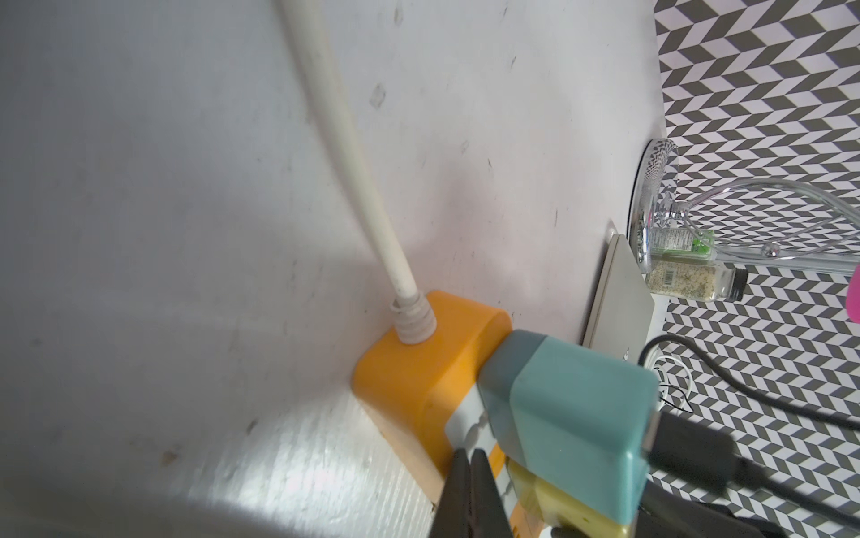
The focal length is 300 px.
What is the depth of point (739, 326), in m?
0.75
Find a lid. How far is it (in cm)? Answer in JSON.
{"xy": [739, 283], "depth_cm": 41.8}
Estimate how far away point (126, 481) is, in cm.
6.2
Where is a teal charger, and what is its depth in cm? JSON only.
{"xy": [569, 400], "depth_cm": 8.7}
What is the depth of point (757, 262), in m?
0.74
